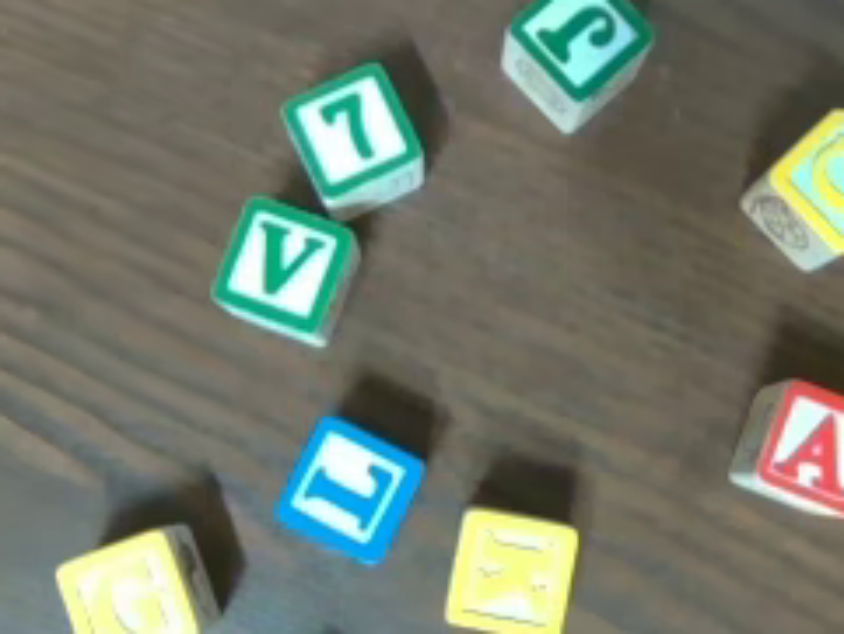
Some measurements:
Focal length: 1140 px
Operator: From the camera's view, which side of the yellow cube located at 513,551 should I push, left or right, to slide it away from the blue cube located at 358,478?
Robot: Left
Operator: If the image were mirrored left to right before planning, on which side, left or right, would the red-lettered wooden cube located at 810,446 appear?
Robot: Left
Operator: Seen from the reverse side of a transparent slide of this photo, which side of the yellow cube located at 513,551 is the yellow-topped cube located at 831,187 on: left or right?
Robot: Left
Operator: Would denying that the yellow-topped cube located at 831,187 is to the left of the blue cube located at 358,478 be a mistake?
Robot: No
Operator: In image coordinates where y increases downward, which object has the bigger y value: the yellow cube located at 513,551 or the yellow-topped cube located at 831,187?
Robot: The yellow cube
